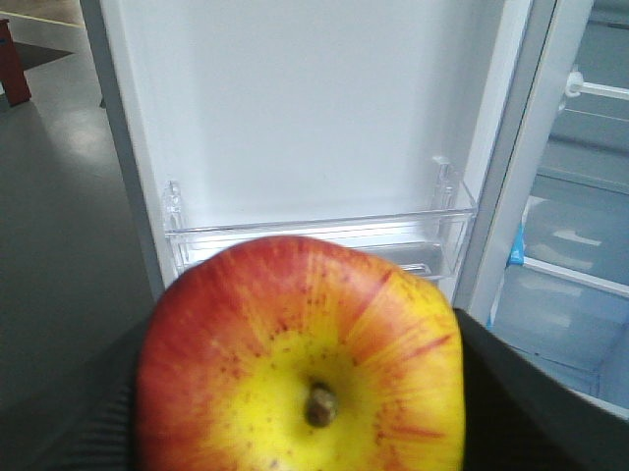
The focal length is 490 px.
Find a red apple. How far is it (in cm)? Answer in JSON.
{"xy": [300, 364], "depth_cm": 8.6}
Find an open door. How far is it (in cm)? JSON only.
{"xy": [314, 109], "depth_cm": 45.6}
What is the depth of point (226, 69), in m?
0.42
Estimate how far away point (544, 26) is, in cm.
41.3
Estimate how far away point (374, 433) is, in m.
0.07
